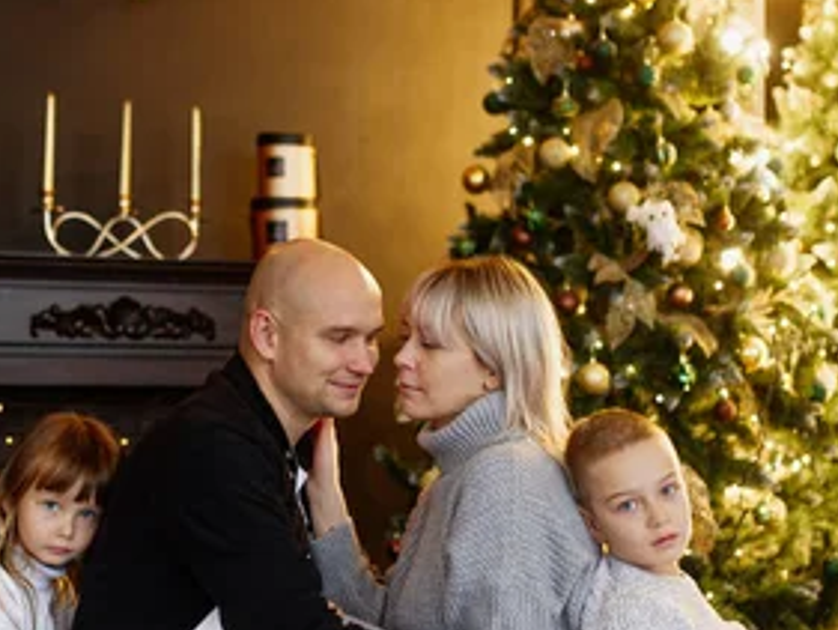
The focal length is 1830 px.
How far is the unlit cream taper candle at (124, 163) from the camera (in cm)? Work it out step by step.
Edge pixels: (126, 100), (124, 213)
Actual span: about 33.9 cm
Span in the image = sqrt((126 - 124)^2 + (213 - 100)^2) = 113 px
Depth = focal length * actual span / span in the image = 1830 * 33.9 / 113 = 549.0 cm
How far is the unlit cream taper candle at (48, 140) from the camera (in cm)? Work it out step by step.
Edge pixels: (50, 92), (47, 203)
Actual span: about 32.7 cm
Span in the image = sqrt((50 - 47)^2 + (203 - 92)^2) = 111 px
Depth = focal length * actual span / span in the image = 1830 * 32.7 / 111 = 539.1 cm
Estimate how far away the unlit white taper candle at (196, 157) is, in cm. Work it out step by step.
Edge pixels: (196, 106), (196, 209)
Actual span: about 31.5 cm
Span in the image = 209 - 106 = 103 px
Depth = focal length * actual span / span in the image = 1830 * 31.5 / 103 = 559.7 cm
